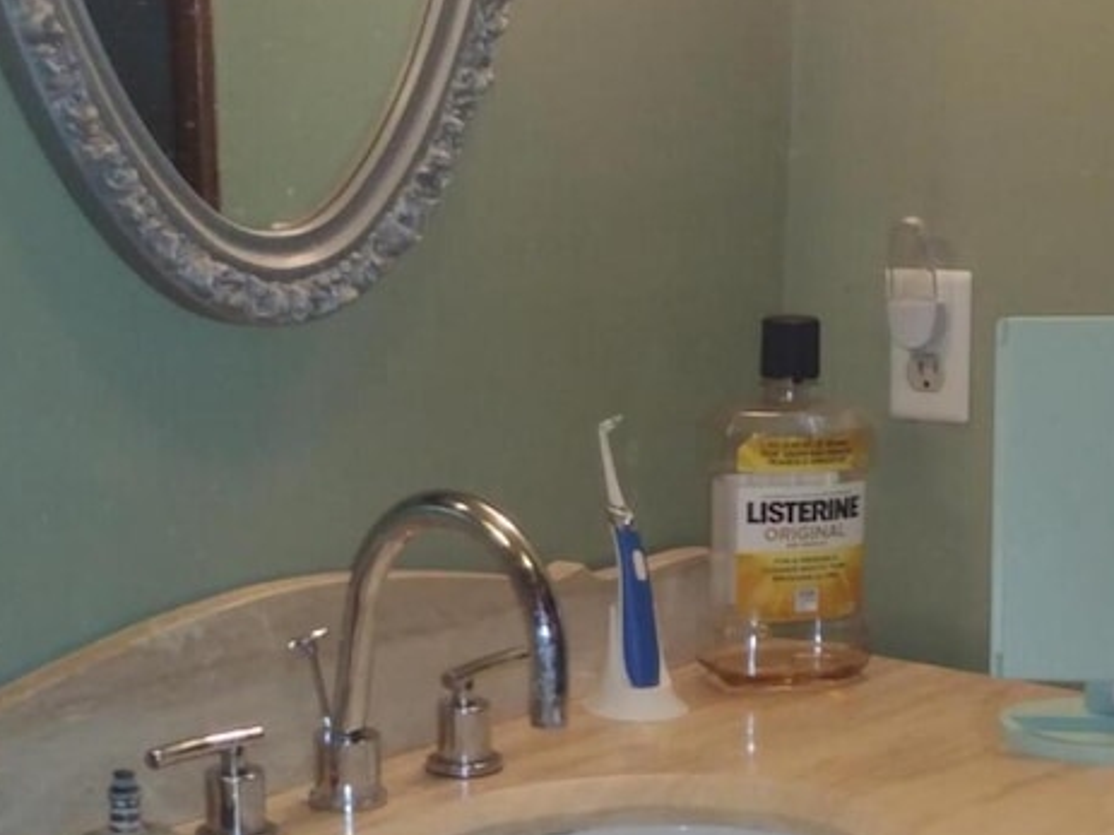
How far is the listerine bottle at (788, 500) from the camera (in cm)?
166.3
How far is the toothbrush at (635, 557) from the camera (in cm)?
154.3
